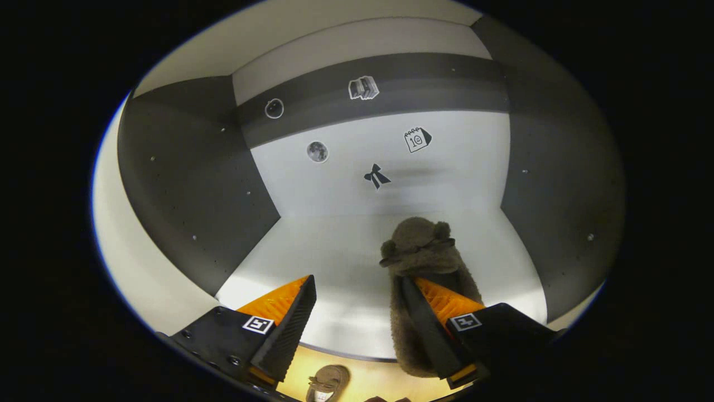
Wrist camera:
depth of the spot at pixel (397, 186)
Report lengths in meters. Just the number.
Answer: 0.296
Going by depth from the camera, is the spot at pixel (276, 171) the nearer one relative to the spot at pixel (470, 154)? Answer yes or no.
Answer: no
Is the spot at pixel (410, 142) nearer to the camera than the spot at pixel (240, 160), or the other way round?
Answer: spot at pixel (410, 142)
